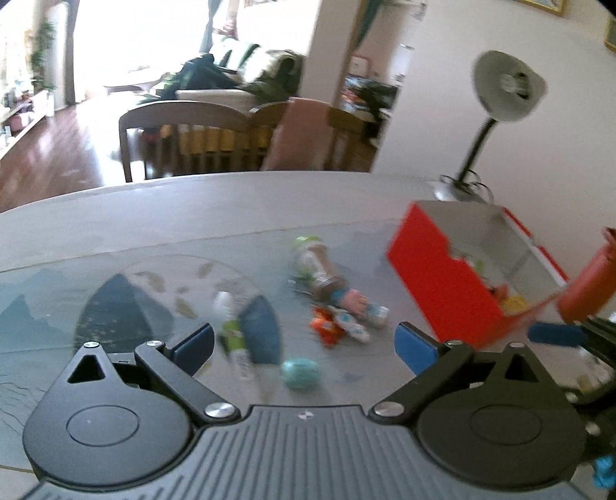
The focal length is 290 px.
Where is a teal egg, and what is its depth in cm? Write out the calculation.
Position in the image: (299, 372)
Endpoints: (280, 374), (320, 374)
Span in the image = 320 - 280 = 40 px
Real span ≈ 4.0 cm
Depth = focal length * real span / span in the image = 290 * 4.0 / 40 = 29.0 cm
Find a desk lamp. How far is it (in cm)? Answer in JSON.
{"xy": [501, 92], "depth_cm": 39.0}
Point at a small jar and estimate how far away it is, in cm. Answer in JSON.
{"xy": [318, 265], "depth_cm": 34.8}
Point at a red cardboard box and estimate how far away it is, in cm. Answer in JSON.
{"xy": [435, 277], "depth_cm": 35.2}
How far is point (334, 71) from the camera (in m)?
1.702
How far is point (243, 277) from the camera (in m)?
0.365
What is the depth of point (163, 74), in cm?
244.7
